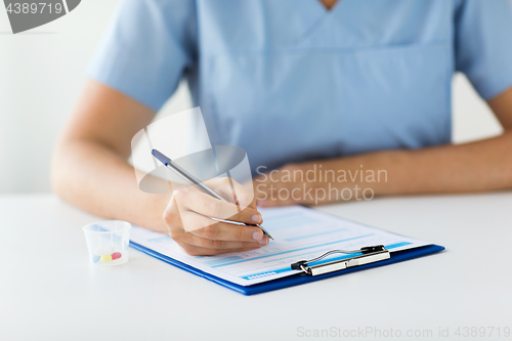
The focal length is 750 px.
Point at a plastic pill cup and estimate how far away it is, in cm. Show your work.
Position in the image: (108, 242)
Edges: (107, 265), (109, 220)
Apparent size = √((109 − 107)² + (265 − 220)²) = 45 px
Physical size ≈ 4.2 cm
Distance = focal length × physical size / apparent size = 750 × 4.2 / 45 = 70.0 cm
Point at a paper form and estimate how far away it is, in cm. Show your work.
Position in the image: (286, 245)
Edges: (132, 241), (429, 243)
Apparent size = √((429 − 132)² + (243 − 241)²) = 297 px
Physical size ≈ 28.7 cm
Distance = focal length × physical size / apparent size = 750 × 28.7 / 297 = 72.5 cm
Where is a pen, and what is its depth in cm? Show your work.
Position in the image: (196, 182)
Edges: (152, 151), (272, 238)
Apparent size = √((272 − 152)² + (238 − 151)²) = 148 px
Physical size ≈ 13.1 cm
Distance = focal length × physical size / apparent size = 750 × 13.1 / 148 = 66.4 cm
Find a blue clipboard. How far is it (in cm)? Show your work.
Position in the image: (293, 278)
Edges: (133, 247), (443, 247)
Apparent size = 443 − 133 = 310 px
Physical size ≈ 26.0 cm
Distance = focal length × physical size / apparent size = 750 × 26.0 / 310 = 62.9 cm
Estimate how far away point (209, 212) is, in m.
0.658
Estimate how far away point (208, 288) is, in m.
0.626
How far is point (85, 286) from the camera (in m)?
0.638
